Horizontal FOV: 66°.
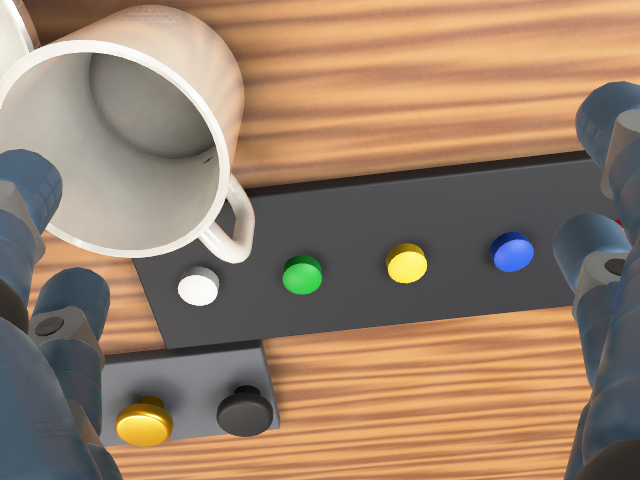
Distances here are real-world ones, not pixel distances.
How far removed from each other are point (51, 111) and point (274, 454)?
36.6 centimetres

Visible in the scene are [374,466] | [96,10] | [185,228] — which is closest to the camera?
[185,228]

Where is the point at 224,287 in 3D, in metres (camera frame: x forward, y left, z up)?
(0.341, 0.066, -0.033)

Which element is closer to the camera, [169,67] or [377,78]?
[169,67]

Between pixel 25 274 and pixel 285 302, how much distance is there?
26.5cm

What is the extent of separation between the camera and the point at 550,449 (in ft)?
1.596

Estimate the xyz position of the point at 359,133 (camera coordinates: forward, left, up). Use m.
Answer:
(0.299, -0.024, 0.064)

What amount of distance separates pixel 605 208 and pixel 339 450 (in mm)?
315

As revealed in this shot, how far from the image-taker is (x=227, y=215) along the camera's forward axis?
0.310 m

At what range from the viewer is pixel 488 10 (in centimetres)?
26.5

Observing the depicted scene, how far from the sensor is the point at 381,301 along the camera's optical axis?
0.354m

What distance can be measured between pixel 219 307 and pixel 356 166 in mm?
139

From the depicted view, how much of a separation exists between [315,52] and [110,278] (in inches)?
8.27

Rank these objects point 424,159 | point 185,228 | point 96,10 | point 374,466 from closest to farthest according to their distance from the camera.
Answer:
1. point 185,228
2. point 96,10
3. point 424,159
4. point 374,466

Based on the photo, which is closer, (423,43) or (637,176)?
(637,176)

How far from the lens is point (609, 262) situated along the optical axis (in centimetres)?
12.1

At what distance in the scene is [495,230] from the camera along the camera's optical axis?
1.067 ft

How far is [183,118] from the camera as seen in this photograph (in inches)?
11.16

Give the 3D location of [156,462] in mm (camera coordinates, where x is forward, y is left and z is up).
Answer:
(470, 155, -211)

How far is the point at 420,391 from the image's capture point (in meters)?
0.431

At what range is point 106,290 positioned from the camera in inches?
5.69

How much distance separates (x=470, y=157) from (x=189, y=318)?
8.71 inches

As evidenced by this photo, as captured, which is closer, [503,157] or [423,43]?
[423,43]
